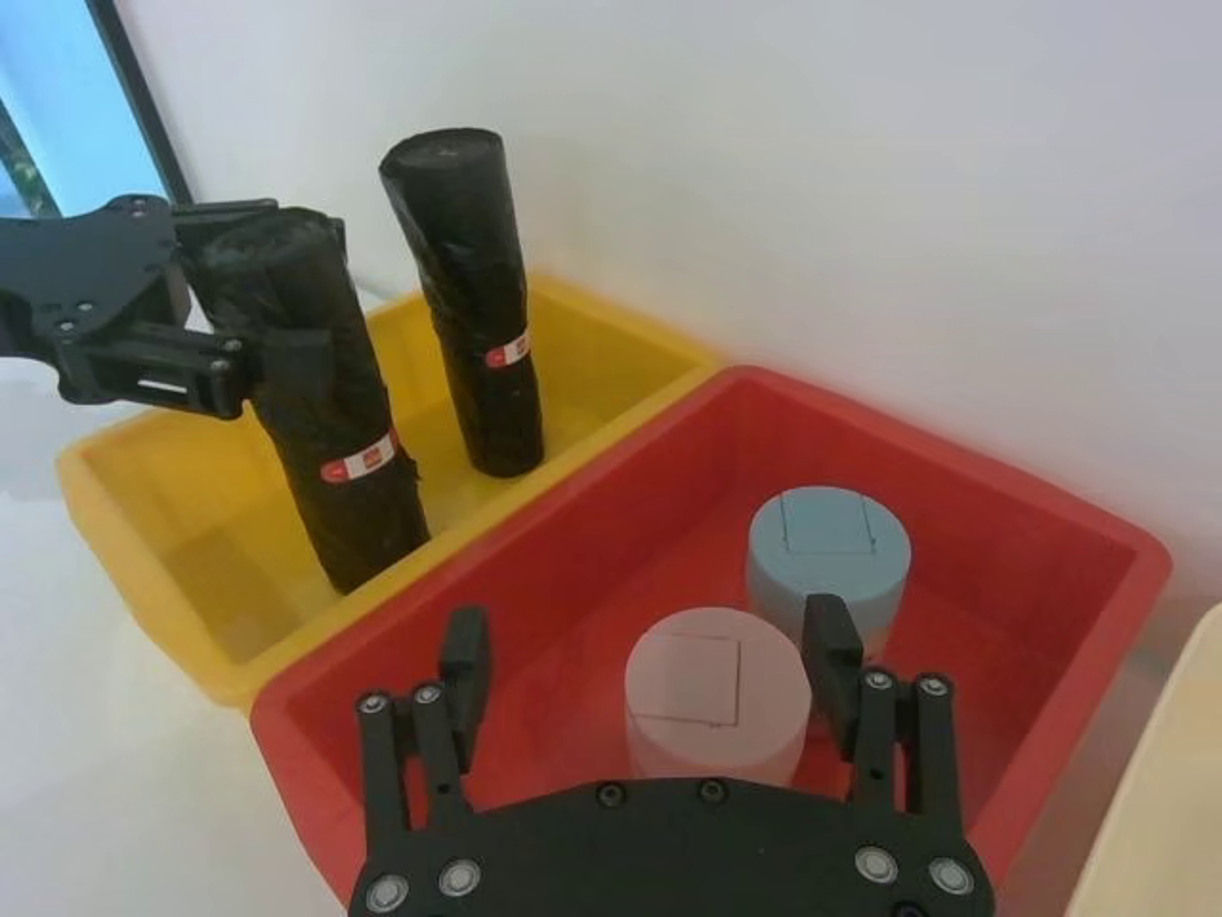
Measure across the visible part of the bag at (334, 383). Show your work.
Physical size: about 4.4 cm
Endpoints: (255, 408), (379, 370)
Size in the image = sqrt((379 - 255)^2 + (408 - 370)^2) = 130 px
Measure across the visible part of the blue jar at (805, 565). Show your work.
Physical size: about 4.8 cm
Endpoints: (747, 563), (907, 570)
Size in the image = sqrt((907 - 747)^2 + (570 - 563)^2) = 160 px
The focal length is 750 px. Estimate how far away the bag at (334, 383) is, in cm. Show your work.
Depth = focal length * physical size / size in the image = 750 * 4.4 / 130 = 25.4 cm
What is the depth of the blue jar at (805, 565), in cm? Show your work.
Depth = focal length * physical size / size in the image = 750 * 4.8 / 160 = 22.5 cm
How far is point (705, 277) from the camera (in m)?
0.355
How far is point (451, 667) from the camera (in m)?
0.153
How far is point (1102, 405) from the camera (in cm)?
25.4
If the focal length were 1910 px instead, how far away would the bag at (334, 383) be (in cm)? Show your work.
Depth = focal length * physical size / size in the image = 1910 * 4.4 / 130 = 64.6 cm
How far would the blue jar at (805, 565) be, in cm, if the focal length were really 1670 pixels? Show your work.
Depth = focal length * physical size / size in the image = 1670 * 4.8 / 160 = 50.1 cm
